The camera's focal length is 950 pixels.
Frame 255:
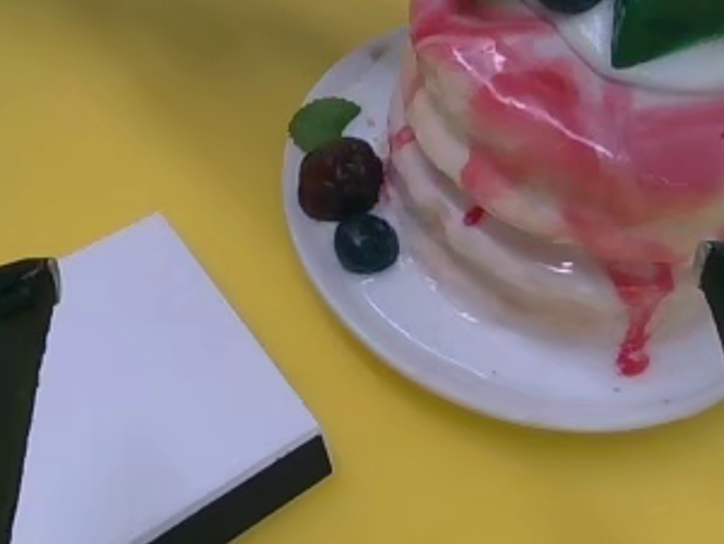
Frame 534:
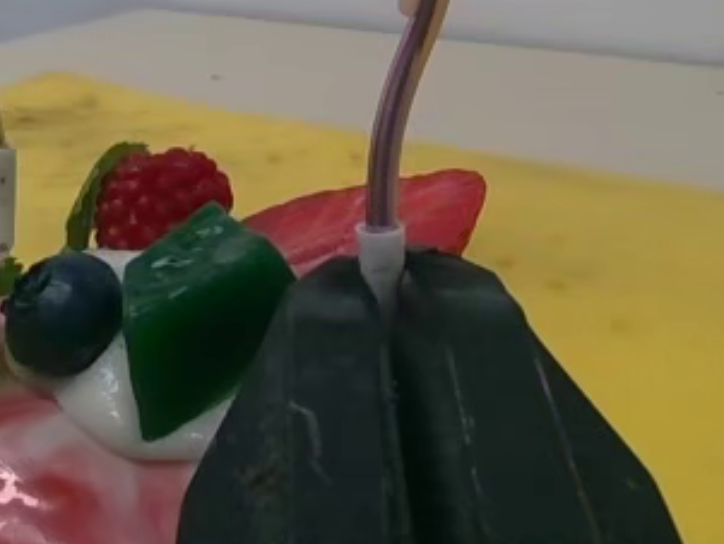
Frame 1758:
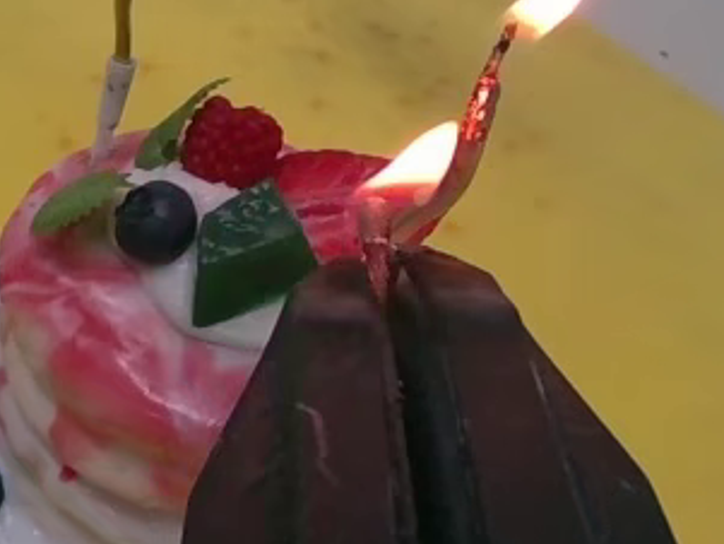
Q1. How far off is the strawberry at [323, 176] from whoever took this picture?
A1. 17.6cm.

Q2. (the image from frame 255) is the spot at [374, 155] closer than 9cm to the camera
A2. No.

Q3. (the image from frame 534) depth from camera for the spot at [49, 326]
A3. 11.0cm.

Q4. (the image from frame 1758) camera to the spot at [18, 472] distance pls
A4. 18.6cm.

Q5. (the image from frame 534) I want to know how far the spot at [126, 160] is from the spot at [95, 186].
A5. 0.6cm.

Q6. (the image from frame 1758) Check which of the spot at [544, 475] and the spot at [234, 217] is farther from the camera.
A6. The spot at [234, 217].

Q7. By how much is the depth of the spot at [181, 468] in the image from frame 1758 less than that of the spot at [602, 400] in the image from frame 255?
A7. 3.5cm.

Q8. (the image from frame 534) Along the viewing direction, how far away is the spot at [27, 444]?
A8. 10.6cm.

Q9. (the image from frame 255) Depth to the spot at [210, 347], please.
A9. 19.3cm.

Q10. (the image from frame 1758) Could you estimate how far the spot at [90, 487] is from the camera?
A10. 17.3cm.

